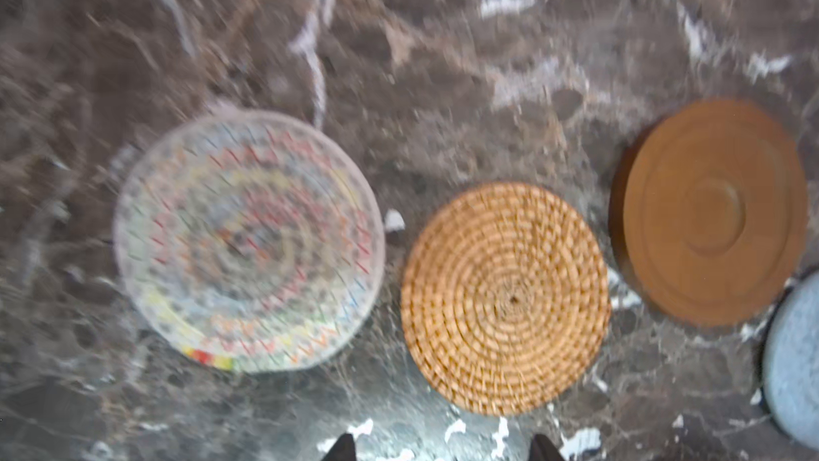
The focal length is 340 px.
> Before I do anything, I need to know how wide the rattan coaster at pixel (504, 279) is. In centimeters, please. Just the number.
10.5
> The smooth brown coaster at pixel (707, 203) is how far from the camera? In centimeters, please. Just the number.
17.4
